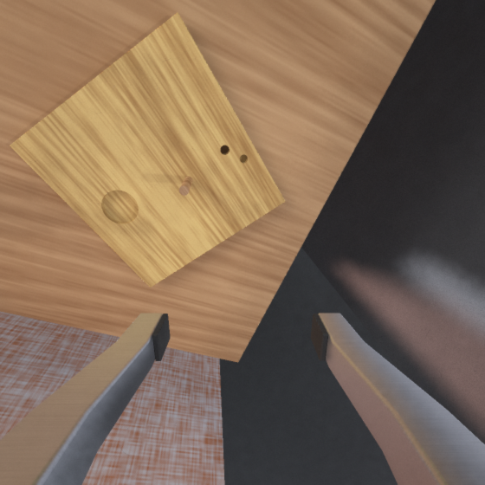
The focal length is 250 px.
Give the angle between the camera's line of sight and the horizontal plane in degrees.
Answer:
66
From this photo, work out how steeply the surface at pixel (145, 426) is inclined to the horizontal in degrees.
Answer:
90
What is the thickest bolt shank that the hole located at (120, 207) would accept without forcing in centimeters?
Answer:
3
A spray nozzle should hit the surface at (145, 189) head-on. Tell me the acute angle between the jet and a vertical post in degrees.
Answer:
0
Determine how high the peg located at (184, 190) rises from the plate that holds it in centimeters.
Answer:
4
